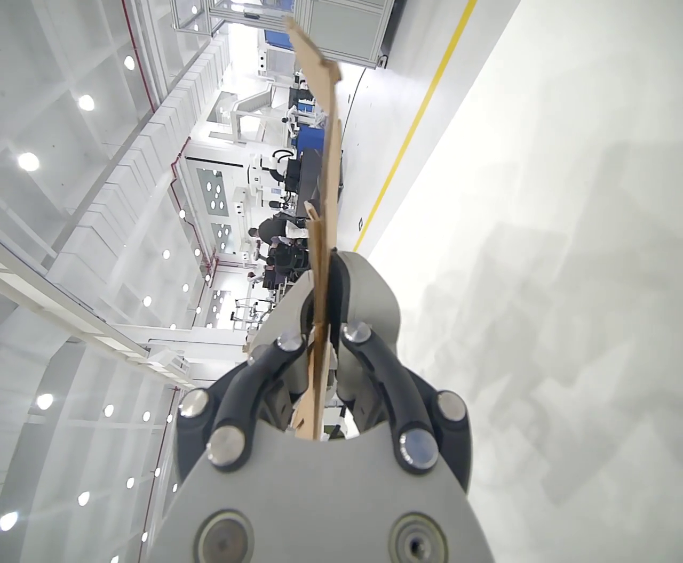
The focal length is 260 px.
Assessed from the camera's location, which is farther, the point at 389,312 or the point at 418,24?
the point at 418,24

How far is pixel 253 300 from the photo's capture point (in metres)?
6.957

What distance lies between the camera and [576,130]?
159mm

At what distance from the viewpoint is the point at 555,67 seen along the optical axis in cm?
17.2

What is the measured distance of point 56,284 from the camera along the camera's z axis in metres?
3.442

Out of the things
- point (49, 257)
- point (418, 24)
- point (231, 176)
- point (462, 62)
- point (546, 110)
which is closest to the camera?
point (546, 110)

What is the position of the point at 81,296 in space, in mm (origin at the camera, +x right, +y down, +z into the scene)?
(-3925, 426, 3809)

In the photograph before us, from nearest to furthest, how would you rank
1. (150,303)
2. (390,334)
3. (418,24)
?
(390,334) → (418,24) → (150,303)

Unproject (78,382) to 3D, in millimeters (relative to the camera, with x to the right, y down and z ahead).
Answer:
(-4291, 1933, 4026)

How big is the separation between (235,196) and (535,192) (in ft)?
24.675

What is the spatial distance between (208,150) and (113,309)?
4.348 metres

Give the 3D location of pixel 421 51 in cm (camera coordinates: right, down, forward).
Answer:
(64.4, -154.8, 170.4)

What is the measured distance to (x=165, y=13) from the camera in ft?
14.424

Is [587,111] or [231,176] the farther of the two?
[231,176]

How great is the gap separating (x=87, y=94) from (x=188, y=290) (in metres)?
4.740

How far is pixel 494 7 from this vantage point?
0.993m

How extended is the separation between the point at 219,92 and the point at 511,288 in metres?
8.611

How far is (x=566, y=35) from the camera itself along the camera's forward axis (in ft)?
0.528

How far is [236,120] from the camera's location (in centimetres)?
602.7

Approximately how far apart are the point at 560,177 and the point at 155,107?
705.9 cm

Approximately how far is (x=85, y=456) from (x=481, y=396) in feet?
21.754

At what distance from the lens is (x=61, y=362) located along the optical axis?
387.1 cm

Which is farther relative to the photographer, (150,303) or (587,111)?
(150,303)
